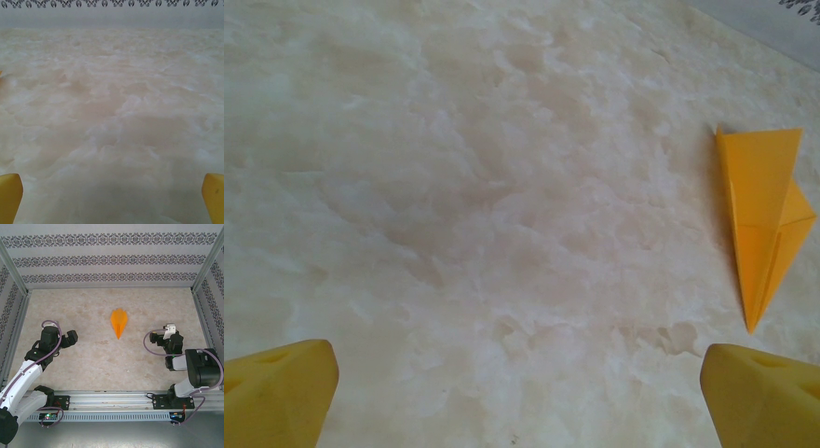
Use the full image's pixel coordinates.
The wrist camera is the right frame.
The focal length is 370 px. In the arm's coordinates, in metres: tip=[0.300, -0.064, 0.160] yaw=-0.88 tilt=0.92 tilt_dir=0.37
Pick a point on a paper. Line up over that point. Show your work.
Paper: pixel (764, 220)
Where the gripper would land: (425, 371)
Offset right in the picture: about 0.284 m
Offset up in the picture: about 0.131 m
Picture right, in the arm's axes = (cos(yaw), sin(yaw)) = (cos(-0.88), sin(-0.88)) = (0.637, -0.771)
Picture up, in the arm's axes = (-sin(yaw), cos(yaw)) = (0.771, 0.637)
Move = offset right * picture right + offset up * picture up = 0.284 * (0.637, -0.771) + 0.131 * (0.771, 0.637) = (0.282, -0.136) m
Target = tip + move = (0.300, -0.064) + (0.282, -0.136) = (0.582, -0.200) m
Distance to move = sqrt(0.282^2 + (-0.136)^2) = 0.313 m
Already lined up (within 0.02 m)? 0.313 >= 0.02, so no
